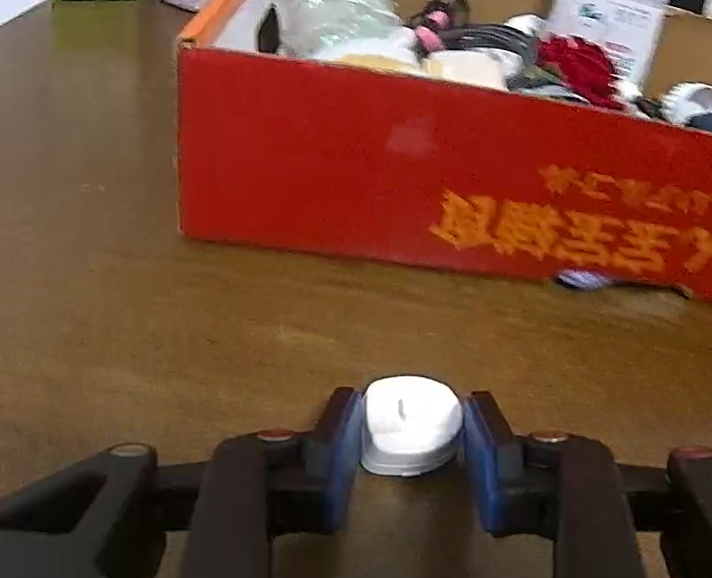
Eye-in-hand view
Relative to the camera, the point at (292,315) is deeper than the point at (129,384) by 31 mm.
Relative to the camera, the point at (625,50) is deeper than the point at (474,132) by 151 mm.
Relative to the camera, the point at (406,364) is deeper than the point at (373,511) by 42 mm.
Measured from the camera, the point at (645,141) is 193 mm away.
